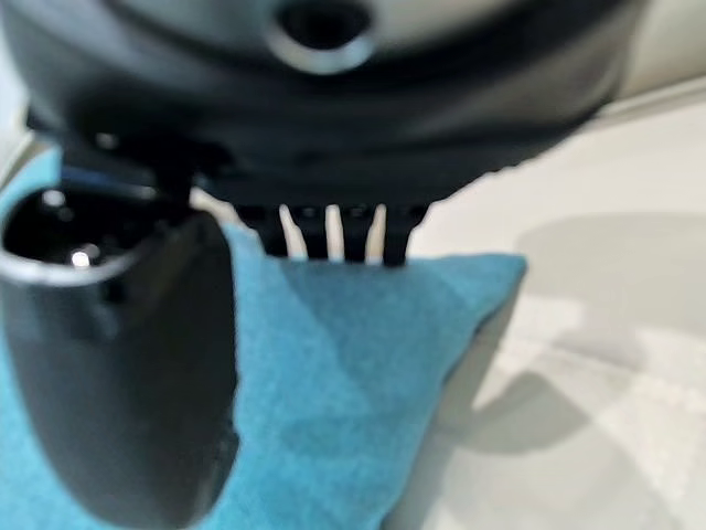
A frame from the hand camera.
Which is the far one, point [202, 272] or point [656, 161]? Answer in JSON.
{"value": "point [656, 161]"}
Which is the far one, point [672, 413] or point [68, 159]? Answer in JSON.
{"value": "point [672, 413]"}
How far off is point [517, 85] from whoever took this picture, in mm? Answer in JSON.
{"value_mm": 53}
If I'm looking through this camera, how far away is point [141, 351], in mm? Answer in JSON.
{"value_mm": 72}
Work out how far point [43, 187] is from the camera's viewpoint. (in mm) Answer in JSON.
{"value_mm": 70}
